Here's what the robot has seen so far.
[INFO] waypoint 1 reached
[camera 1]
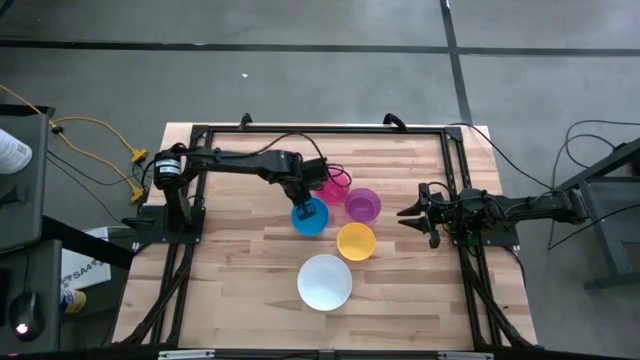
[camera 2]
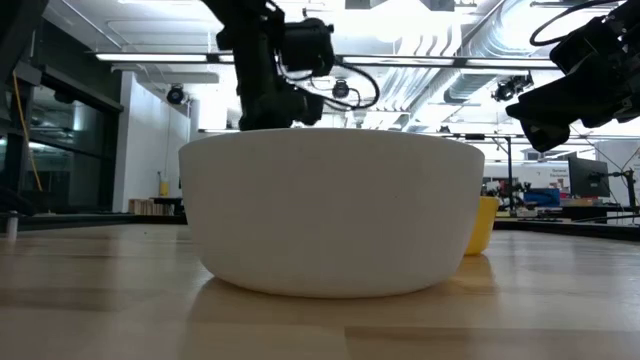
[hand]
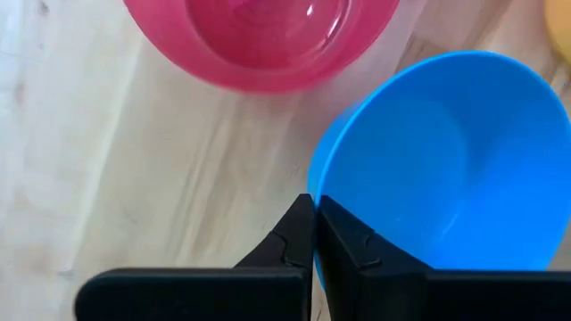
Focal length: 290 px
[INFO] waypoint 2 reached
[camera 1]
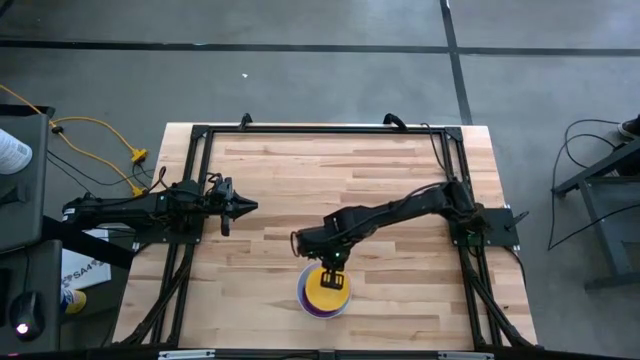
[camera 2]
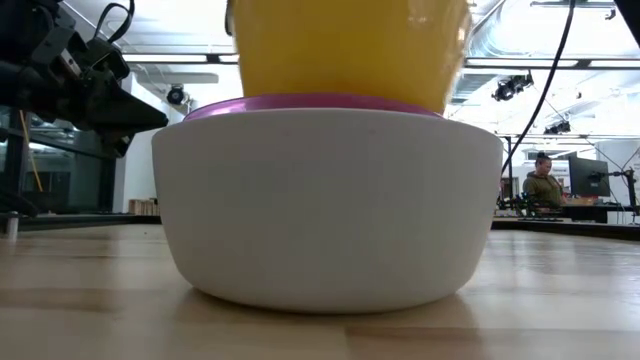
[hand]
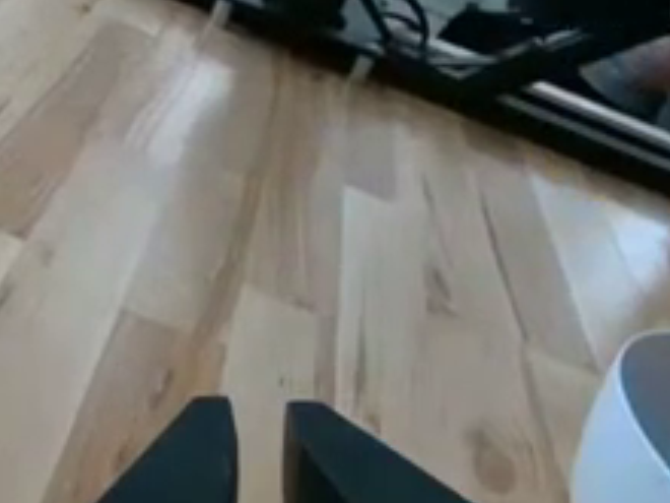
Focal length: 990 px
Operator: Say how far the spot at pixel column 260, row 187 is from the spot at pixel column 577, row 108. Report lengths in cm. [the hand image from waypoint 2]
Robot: about 41.3 centimeters
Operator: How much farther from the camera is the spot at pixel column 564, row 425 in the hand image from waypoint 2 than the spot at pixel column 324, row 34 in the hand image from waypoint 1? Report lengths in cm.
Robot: 28.6 centimeters
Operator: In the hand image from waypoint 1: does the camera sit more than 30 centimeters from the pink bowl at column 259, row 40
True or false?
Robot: false
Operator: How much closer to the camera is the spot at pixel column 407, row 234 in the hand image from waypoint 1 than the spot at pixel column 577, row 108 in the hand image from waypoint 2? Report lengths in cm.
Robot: 68.9 centimeters
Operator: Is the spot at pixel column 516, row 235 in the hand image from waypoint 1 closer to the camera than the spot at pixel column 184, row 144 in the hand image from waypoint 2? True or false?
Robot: true
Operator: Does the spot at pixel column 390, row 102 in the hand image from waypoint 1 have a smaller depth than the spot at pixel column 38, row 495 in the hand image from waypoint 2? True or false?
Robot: true
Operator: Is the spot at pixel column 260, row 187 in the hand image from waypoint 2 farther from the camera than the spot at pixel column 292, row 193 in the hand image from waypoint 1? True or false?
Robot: true
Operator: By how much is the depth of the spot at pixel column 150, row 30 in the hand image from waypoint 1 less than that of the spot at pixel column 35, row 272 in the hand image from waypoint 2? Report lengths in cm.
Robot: 23.7 centimeters
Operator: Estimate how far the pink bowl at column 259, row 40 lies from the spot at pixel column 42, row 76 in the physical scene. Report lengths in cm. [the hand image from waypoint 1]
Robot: about 12.4 centimeters
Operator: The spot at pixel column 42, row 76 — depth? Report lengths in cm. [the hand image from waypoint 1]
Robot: about 16.1 centimeters
